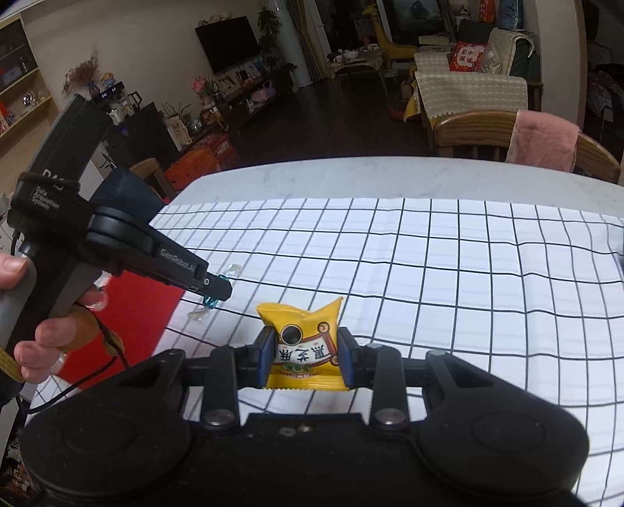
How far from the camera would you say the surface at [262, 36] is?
3.18 m
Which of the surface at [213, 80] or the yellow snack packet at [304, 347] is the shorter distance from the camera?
The yellow snack packet at [304, 347]
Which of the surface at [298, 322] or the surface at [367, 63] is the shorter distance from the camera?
The surface at [298, 322]
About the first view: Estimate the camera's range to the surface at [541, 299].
0.22 m
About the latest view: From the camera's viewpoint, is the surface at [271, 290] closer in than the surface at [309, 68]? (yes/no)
Yes
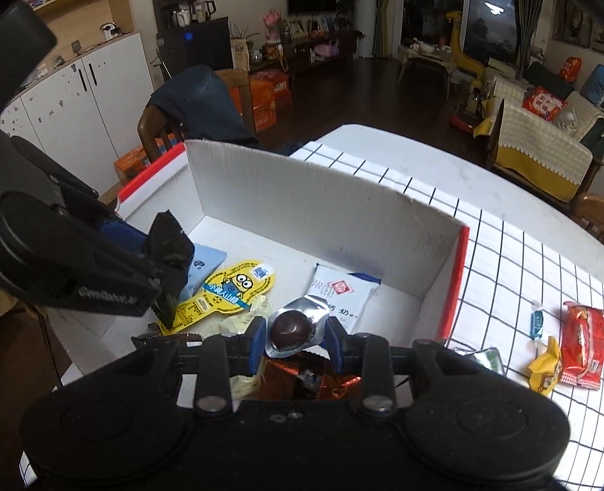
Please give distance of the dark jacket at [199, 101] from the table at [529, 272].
0.78 m
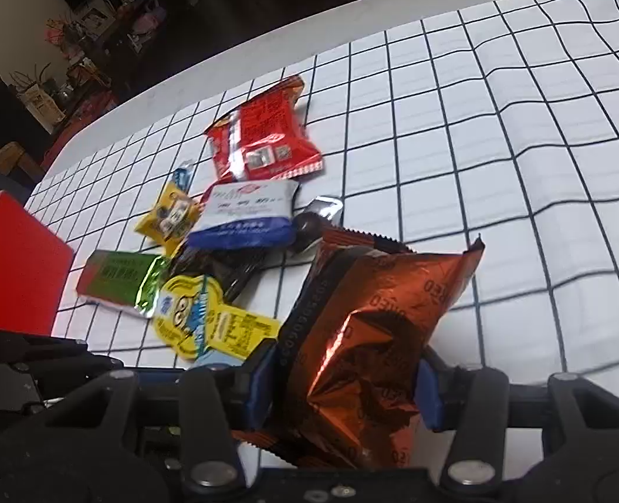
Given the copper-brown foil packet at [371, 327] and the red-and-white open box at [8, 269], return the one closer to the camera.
The copper-brown foil packet
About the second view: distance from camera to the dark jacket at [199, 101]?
0.62 m
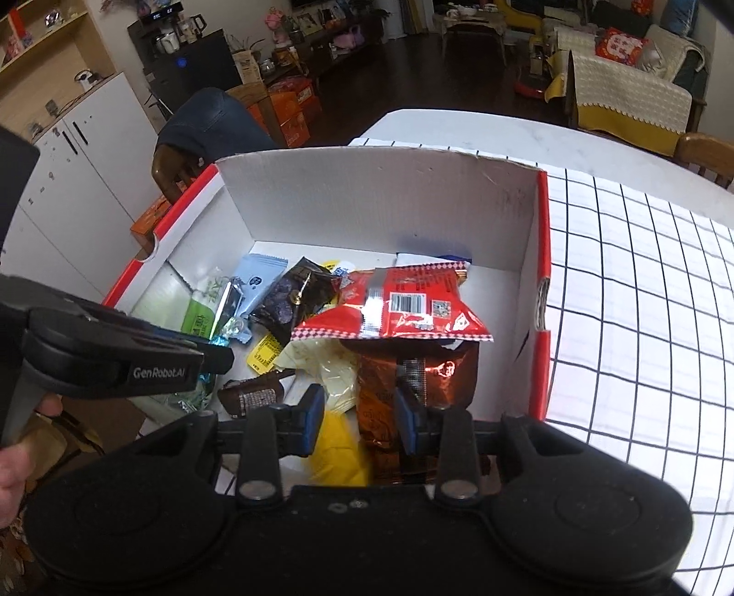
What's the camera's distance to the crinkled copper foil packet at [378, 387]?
0.18 m
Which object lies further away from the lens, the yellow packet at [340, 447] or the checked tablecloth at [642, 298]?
The checked tablecloth
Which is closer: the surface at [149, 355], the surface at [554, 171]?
The surface at [149, 355]
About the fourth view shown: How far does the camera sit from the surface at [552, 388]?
0.21 m
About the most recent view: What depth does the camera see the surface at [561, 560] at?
0.03 m
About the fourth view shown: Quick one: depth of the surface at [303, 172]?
0.26 m
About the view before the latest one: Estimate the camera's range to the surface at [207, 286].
0.26 m
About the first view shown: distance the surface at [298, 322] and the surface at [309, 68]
4.78 m
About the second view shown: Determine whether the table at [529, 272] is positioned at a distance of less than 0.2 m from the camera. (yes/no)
No
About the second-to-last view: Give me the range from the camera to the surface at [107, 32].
2.82 m
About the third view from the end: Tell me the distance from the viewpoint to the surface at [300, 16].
2.40 m
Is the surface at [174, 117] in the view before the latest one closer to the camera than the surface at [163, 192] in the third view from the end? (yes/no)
No
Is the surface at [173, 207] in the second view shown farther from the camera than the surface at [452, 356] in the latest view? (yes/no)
Yes
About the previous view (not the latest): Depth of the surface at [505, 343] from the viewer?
0.19 m
